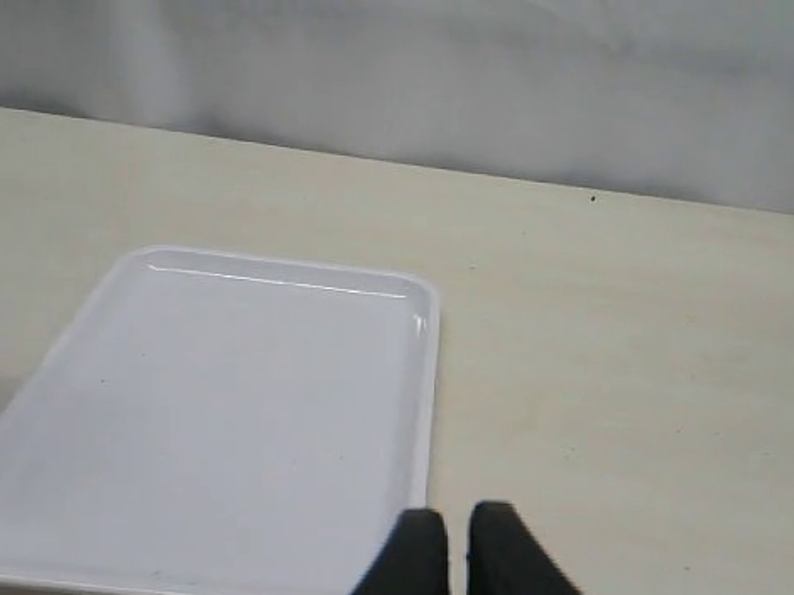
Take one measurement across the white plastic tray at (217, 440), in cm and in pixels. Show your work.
Real span ≈ 19.5 cm
Opposite edges: (8, 408), (428, 451)
Apparent span = √((428 - 8)² + (451 - 408)²) = 422 px
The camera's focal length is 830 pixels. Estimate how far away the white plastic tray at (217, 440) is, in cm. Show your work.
Depth = focal length · real span / apparent span = 830 · 19.5 / 422 = 38.4 cm
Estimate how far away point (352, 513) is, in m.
0.37
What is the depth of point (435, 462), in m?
0.40
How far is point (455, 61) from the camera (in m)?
0.65
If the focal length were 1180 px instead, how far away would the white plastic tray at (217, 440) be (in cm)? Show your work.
Depth = focal length · real span / apparent span = 1180 · 19.5 / 422 = 54.5 cm
